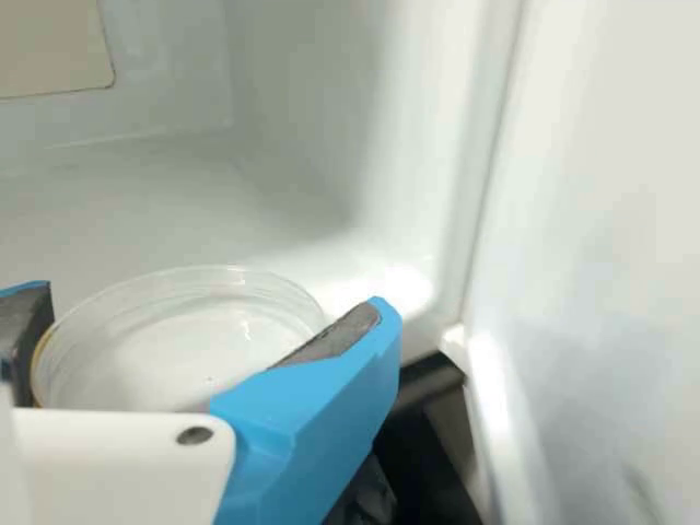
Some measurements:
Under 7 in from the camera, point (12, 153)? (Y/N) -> N.
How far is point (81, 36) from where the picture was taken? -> ~12.8 in.
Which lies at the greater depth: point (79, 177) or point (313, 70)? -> Point (79, 177).
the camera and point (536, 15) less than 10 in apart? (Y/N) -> Y.
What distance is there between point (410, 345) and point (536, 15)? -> ~5.8 in.
